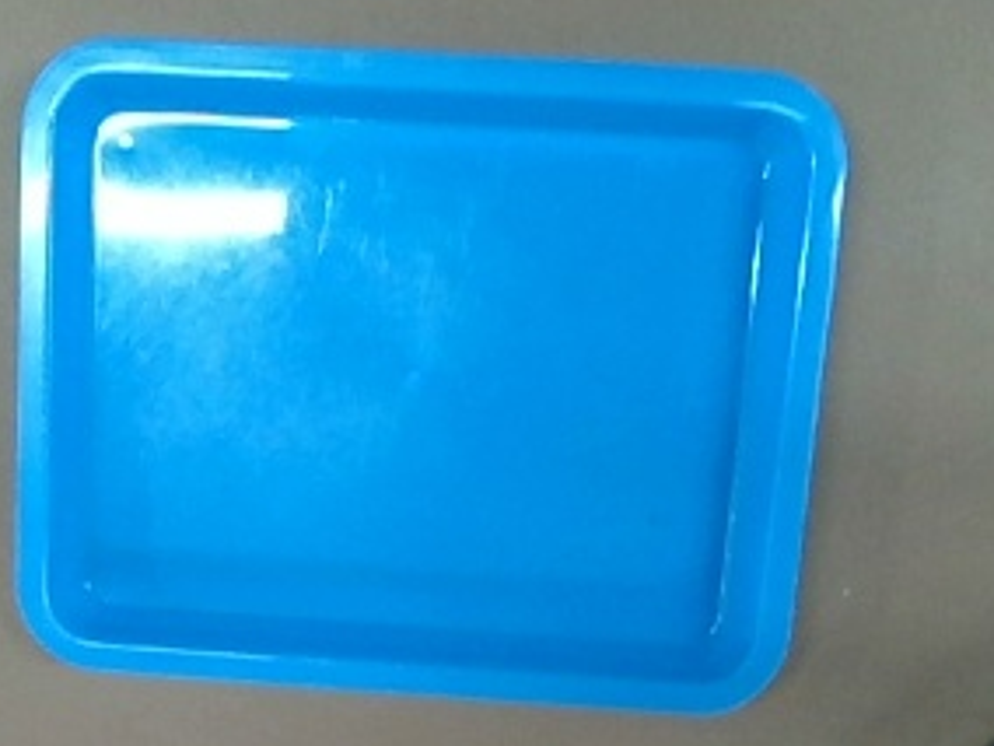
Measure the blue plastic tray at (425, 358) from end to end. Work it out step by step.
Real span ~ 33.4 cm
Endpoints: (22, 343), (818, 398)
Span in the image = sqrt((818 - 22)**2 + (398 - 343)**2) = 798 px
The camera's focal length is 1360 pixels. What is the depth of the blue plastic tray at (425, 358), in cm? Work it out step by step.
Distance = focal length * real span / span in the image = 1360 * 33.4 / 798 = 56.9 cm
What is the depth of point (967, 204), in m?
0.566
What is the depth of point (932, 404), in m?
0.582
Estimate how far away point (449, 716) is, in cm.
61.9
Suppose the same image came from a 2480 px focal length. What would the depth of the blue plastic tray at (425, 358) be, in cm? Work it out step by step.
Distance = focal length * real span / span in the image = 2480 * 33.4 / 798 = 103.8 cm
